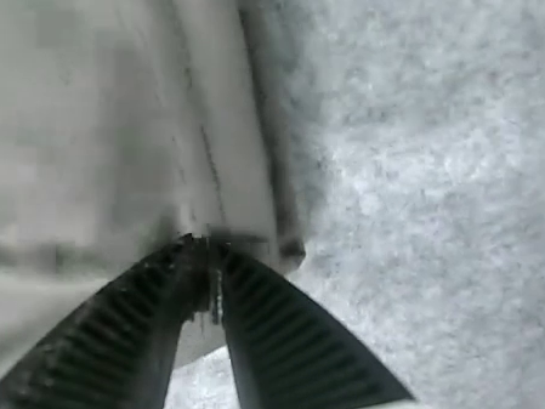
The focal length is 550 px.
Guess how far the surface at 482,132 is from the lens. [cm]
13.1 centimetres
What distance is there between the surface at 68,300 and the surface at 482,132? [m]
0.112 metres
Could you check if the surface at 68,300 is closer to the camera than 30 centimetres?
yes
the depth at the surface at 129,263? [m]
0.143 metres
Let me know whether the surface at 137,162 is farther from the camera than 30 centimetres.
no
